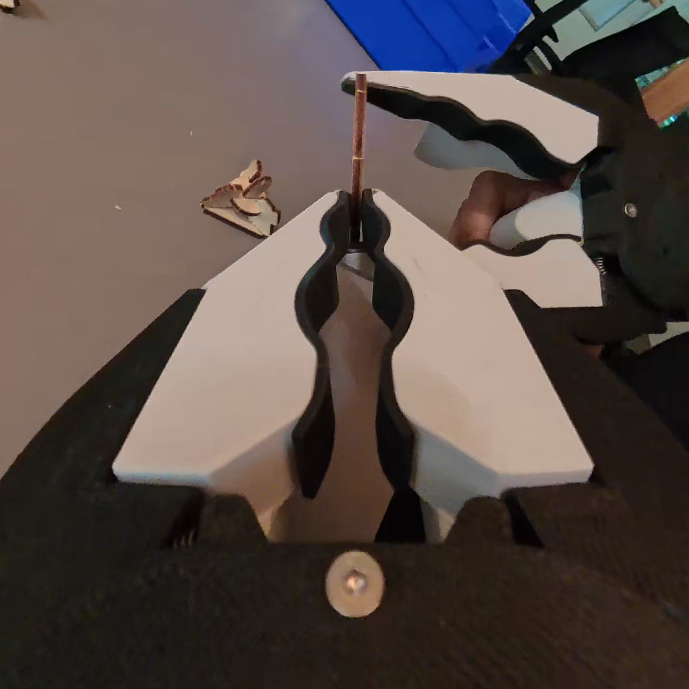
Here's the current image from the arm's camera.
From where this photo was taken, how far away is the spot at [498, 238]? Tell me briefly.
It's 222 millimeters away.

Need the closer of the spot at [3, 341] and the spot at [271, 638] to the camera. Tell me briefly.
The spot at [271, 638], it seems.

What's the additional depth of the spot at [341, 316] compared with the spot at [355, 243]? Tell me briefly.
91 millimeters farther.

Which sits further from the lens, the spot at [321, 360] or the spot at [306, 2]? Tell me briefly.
The spot at [306, 2] is more distant.

